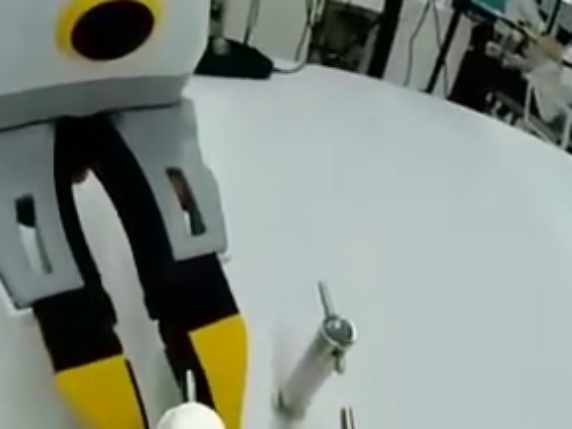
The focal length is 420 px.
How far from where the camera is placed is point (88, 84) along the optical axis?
0.114 m

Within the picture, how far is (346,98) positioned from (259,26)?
5.439 ft

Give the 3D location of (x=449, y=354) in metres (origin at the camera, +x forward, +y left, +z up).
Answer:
(0.231, -0.102, -0.076)

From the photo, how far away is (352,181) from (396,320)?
13.0 cm

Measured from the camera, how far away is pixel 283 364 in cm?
19.6

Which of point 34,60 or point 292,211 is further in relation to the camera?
point 292,211

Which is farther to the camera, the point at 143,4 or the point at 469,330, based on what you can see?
the point at 469,330

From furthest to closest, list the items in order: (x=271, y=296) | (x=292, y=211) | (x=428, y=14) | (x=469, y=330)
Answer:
(x=428, y=14) → (x=292, y=211) → (x=469, y=330) → (x=271, y=296)

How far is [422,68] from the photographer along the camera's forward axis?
6.403ft

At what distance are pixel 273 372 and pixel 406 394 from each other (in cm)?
7.4

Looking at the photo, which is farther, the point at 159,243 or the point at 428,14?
the point at 428,14

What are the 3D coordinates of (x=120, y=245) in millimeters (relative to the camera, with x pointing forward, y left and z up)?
(228, 94, -16)

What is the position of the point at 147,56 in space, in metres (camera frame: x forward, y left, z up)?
(0.114, 0.037, 0.048)

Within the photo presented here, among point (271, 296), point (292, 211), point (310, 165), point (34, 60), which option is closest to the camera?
point (34, 60)

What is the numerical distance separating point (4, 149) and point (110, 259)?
119 mm

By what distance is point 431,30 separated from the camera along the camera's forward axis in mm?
1822

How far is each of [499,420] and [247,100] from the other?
34.1 cm

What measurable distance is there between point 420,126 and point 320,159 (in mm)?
186

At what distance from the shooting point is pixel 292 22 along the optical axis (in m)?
1.890

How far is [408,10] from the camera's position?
1.806 m

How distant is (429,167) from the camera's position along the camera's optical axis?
39.6cm

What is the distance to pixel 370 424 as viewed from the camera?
18.4 cm

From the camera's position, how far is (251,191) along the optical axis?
0.960ft
